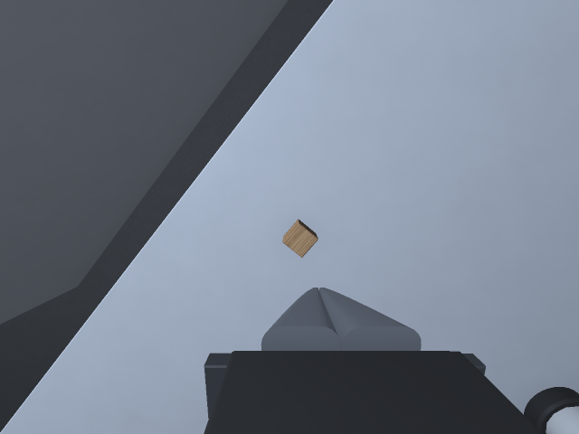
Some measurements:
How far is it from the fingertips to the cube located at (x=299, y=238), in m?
I'd put it at 0.119 m.
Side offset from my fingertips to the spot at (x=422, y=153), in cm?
About 14.9 cm to the right, I think.
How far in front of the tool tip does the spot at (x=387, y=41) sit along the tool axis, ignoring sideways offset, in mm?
148 mm forward.
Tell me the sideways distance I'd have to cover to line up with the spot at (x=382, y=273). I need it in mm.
Close to 111 mm to the right.
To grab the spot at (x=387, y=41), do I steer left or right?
Pretty sure it's right.
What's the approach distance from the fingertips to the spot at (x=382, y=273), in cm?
14.8 cm or so.
